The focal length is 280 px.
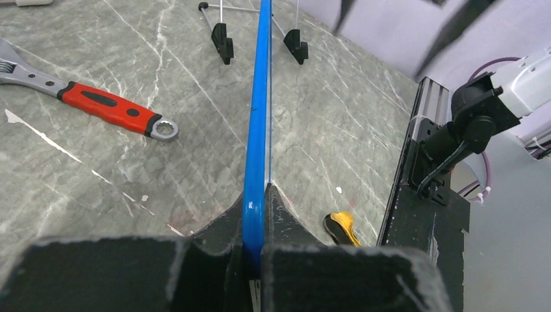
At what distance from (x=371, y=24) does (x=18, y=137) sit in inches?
27.28

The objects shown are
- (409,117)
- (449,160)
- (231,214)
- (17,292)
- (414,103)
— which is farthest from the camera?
(414,103)

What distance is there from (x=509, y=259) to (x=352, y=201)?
26.9 cm

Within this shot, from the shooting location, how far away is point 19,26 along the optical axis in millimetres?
363

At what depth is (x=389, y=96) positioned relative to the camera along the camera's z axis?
1.909ft

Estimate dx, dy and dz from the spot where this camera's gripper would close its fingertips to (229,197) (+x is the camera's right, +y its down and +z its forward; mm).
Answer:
(-47, 29, 176)

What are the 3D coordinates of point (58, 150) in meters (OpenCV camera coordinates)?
(-0.226, -0.008, 0.290)

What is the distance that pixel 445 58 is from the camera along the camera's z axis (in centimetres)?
65.2

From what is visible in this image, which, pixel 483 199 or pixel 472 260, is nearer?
pixel 472 260

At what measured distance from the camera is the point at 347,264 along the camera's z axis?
0.107 ft

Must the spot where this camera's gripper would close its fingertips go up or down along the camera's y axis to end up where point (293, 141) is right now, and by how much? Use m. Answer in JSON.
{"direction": "up", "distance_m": 0.041}

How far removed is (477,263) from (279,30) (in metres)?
0.535

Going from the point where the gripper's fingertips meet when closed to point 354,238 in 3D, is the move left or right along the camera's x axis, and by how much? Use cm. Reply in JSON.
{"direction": "right", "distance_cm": 9.8}

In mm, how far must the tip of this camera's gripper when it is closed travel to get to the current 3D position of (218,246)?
79

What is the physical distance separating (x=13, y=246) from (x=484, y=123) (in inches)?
21.33

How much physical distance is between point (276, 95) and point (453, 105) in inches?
10.87

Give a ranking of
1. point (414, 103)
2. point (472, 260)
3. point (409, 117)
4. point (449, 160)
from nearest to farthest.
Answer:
point (472, 260)
point (449, 160)
point (409, 117)
point (414, 103)

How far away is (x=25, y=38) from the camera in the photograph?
0.355 metres

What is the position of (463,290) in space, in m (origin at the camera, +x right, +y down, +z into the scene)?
(0.243, 0.171, 0.357)

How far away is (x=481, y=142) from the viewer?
40.1 centimetres

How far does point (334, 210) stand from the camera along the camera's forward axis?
14.41 inches

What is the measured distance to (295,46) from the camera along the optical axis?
53.3 centimetres

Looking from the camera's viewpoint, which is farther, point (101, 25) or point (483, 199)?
point (483, 199)

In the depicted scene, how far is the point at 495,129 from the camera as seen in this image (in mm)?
384

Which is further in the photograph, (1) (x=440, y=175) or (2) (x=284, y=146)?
(1) (x=440, y=175)

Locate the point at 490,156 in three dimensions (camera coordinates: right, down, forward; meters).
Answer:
(0.447, -0.002, 0.575)

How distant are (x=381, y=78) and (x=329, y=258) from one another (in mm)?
655
